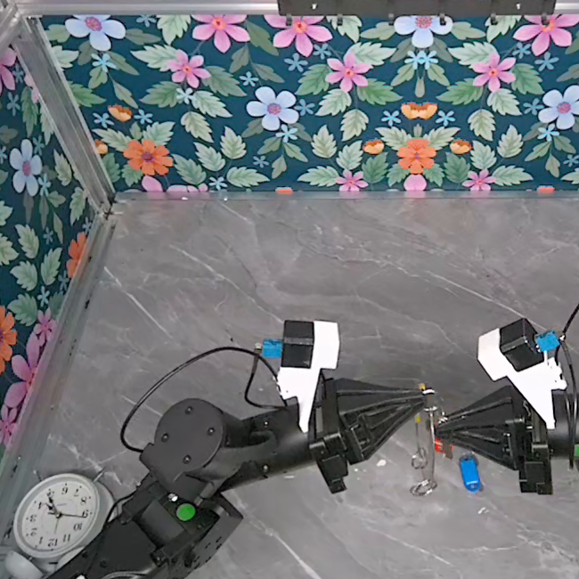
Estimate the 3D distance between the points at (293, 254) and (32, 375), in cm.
45.9
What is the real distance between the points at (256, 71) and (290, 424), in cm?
67.8
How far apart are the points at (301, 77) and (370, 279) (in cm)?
35.5
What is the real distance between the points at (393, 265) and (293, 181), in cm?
27.6
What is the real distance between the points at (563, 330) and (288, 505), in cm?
51.7
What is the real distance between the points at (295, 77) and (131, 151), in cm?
35.2
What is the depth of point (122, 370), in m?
1.006
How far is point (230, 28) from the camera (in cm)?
100.3
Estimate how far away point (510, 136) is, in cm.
117.3
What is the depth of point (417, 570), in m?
0.823
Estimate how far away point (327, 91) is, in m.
1.095
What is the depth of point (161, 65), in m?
1.054
